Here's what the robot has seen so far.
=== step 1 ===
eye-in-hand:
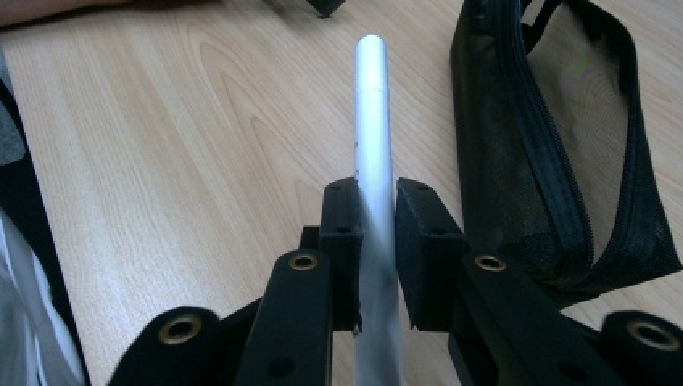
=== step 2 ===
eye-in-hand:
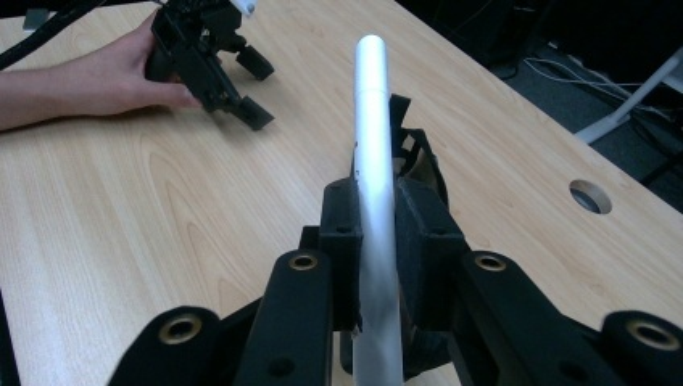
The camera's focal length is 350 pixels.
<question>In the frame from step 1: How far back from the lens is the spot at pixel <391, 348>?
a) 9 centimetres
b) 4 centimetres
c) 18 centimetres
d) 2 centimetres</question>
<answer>a</answer>
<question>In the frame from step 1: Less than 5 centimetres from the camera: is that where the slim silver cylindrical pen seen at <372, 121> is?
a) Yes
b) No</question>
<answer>b</answer>
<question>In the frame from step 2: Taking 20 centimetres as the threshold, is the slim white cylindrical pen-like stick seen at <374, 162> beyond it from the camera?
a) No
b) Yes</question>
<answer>a</answer>
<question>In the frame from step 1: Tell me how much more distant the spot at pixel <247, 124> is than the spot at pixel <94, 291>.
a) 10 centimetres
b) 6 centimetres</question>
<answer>b</answer>
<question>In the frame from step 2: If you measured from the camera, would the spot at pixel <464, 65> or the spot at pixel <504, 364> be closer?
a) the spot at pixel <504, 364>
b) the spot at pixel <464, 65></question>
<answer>a</answer>
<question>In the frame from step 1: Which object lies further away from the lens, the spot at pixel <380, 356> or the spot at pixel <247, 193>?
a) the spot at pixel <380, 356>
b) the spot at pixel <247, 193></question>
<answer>b</answer>
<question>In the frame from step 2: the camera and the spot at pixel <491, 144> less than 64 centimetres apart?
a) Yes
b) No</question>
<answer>a</answer>
